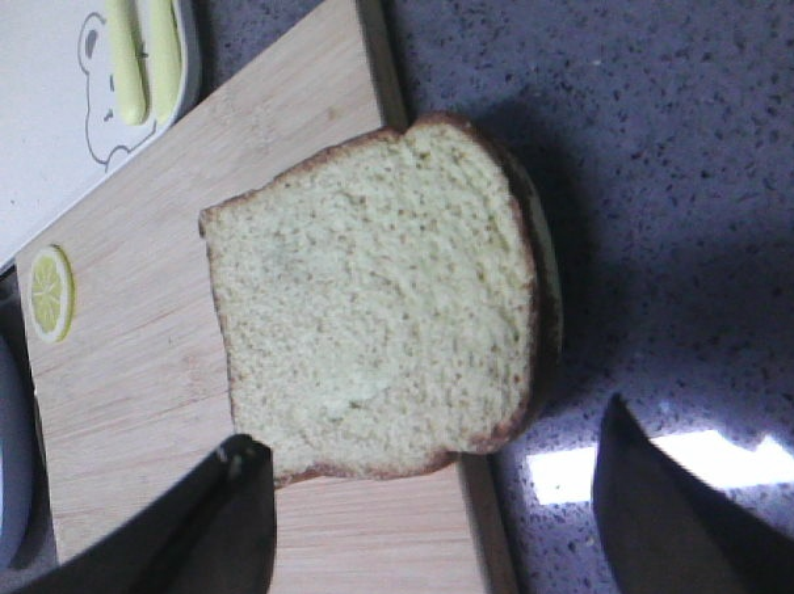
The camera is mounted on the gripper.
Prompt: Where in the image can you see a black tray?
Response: black tray not visible

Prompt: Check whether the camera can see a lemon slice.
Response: yes

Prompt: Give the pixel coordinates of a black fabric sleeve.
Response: not in frame

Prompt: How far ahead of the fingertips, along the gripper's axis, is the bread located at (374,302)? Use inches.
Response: 3.8 inches

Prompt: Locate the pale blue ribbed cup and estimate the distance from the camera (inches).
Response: not in frame

